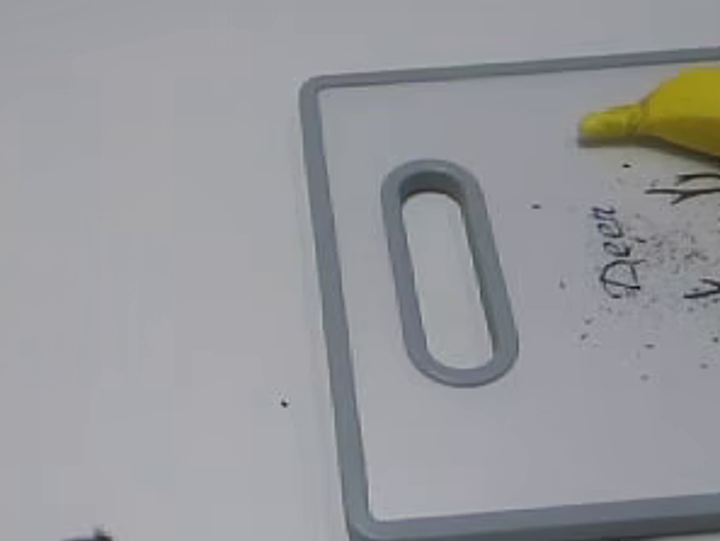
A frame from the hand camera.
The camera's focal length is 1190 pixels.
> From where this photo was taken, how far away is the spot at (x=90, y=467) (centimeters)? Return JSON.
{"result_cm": 39.5}
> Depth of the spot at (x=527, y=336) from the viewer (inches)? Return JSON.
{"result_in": 16.8}
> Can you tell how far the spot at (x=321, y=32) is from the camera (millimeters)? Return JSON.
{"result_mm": 545}
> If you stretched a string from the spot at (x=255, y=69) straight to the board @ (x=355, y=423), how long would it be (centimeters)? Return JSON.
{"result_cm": 19.4}
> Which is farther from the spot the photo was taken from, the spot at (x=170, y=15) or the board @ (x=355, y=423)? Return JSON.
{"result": "spot at (x=170, y=15)"}
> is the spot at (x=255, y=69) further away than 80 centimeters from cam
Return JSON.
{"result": false}
